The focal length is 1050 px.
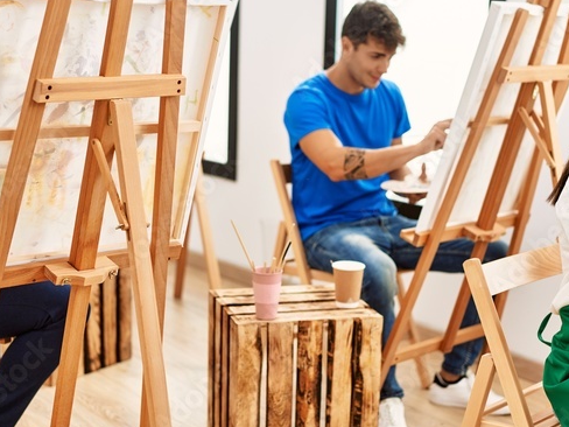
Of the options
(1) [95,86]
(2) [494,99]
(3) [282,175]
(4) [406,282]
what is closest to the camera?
(1) [95,86]

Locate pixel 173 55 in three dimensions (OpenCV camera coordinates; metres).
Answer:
(-0.21, -0.30, 2.01)

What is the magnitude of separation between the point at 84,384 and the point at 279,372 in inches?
40.4

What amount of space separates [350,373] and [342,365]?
38mm

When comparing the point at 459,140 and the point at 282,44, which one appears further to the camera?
the point at 282,44

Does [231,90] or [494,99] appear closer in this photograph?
[494,99]

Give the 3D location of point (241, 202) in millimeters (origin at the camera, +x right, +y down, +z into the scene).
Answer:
(-191, -50, 4706)

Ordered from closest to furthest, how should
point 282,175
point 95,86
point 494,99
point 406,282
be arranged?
1. point 95,86
2. point 494,99
3. point 282,175
4. point 406,282

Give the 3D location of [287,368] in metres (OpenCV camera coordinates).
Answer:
(0.01, 0.39, 2.62)

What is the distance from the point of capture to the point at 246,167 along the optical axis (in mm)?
4644

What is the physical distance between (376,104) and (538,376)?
1.05m

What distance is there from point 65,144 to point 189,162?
0.33 metres

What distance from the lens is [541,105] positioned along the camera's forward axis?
2.81 m

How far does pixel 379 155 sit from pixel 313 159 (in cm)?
22

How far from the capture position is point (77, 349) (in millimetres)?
2169

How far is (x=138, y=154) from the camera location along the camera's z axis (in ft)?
6.93

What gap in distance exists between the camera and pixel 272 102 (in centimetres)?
446

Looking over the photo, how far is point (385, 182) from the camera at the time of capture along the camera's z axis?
3447mm

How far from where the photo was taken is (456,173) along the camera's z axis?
2.73 meters

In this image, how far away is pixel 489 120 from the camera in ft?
8.99

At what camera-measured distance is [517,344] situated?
11.7 ft

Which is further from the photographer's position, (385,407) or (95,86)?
(385,407)

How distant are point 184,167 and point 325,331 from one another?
63cm
